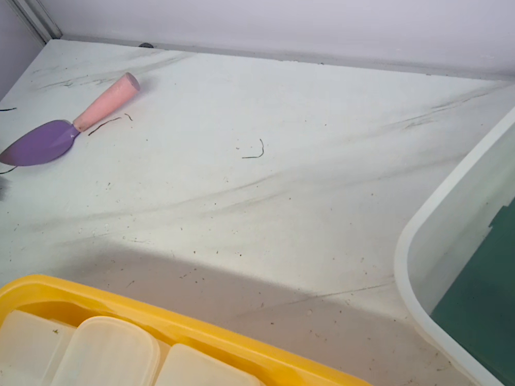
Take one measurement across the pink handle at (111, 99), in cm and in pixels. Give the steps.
Actual size ~ 10.6 cm
Endpoints: (76, 129), (136, 79)
Size in pixels = sqrt((136 - 76)**2 + (129 - 79)**2) = 78 px
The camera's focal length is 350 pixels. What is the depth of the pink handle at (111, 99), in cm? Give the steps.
Distance from the camera = focal length * actual size / size in pixels = 350 * 10.6 / 78 = 47.6 cm
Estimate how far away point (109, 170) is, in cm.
43.3
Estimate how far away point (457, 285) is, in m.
0.253
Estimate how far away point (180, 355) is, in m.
0.252
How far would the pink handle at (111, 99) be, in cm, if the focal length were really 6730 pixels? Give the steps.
Distance from the camera = focal length * actual size / size in pixels = 6730 * 10.6 / 78 = 914.6 cm
